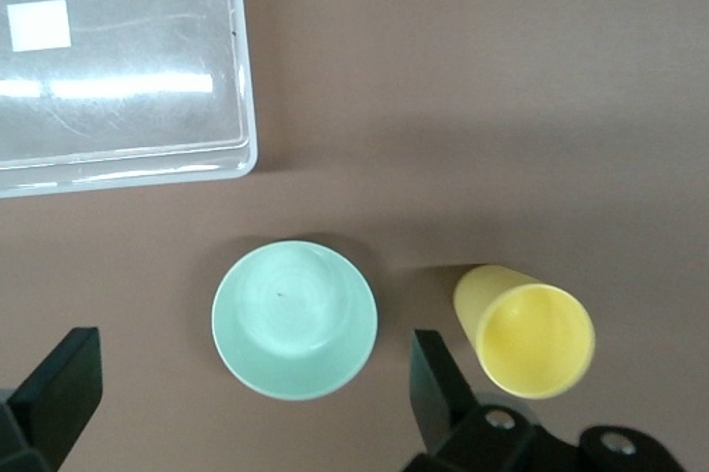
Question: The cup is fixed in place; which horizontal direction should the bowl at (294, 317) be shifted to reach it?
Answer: right

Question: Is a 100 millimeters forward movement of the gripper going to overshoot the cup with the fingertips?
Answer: no

